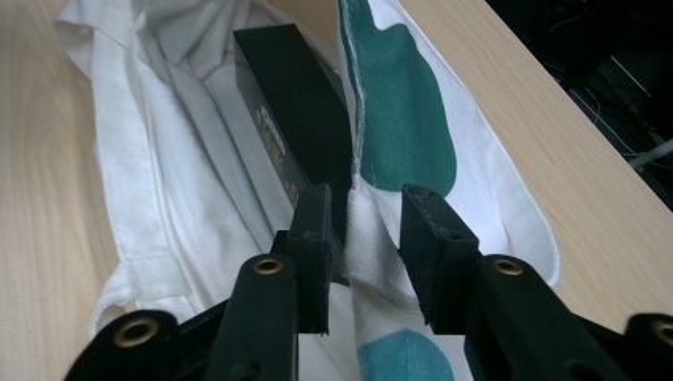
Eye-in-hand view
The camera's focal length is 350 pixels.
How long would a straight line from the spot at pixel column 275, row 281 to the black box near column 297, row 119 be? Close to 6.5 inches.
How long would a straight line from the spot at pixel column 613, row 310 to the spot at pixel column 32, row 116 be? Close to 18.3 inches.
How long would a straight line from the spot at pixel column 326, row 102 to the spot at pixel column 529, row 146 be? Close to 9.9 inches.
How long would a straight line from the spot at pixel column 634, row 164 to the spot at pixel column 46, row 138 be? Close to 73.2 inches.
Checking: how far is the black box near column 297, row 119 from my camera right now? Looks like 8.6 inches.
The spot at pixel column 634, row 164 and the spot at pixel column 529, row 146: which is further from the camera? That's the spot at pixel column 634, row 164.
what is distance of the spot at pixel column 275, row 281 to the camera The camera is 2.6 inches from the spot at pixel column 275, row 281.
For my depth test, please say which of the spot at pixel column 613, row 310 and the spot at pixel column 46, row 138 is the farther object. The spot at pixel column 613, row 310 is further away.
